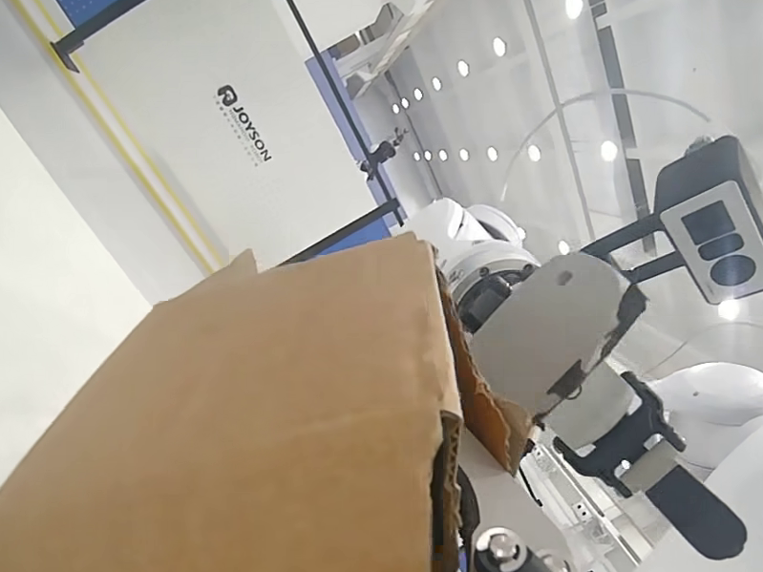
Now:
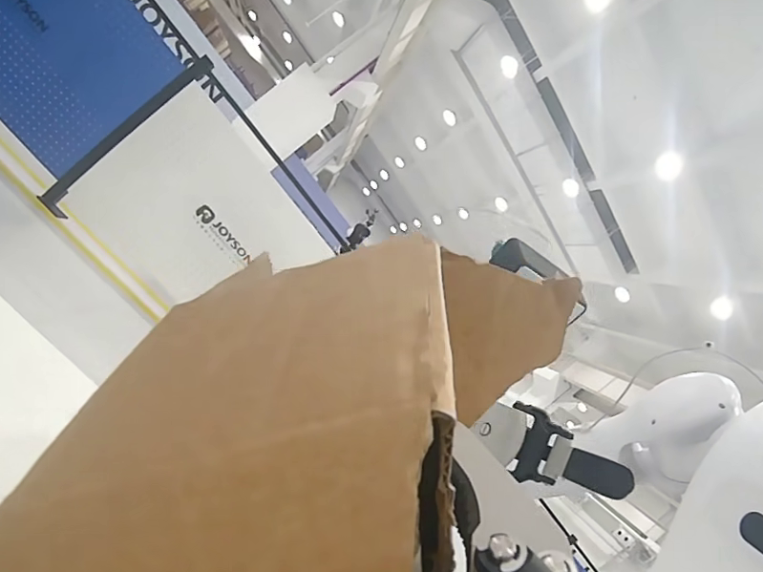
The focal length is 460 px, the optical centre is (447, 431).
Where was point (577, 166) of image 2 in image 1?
[620, 129]
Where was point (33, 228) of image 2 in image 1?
[43, 78]
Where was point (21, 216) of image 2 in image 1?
[32, 62]
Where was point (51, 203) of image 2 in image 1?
[64, 53]
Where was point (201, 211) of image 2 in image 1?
[223, 91]
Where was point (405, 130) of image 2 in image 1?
[449, 50]
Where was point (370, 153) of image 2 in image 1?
[407, 67]
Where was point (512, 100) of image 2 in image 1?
[568, 42]
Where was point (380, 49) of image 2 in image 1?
out of view
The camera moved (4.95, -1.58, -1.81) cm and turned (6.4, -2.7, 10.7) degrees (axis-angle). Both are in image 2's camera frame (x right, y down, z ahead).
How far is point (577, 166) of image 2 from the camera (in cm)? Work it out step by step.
Match in image 1: (620, 129)
Lens distortion: too large to triangulate
Estimated depth: about 529.9 cm
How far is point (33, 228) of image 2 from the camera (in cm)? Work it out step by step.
Match in image 1: (43, 78)
Lens distortion: too large to triangulate
Estimated depth: about 213.8 cm
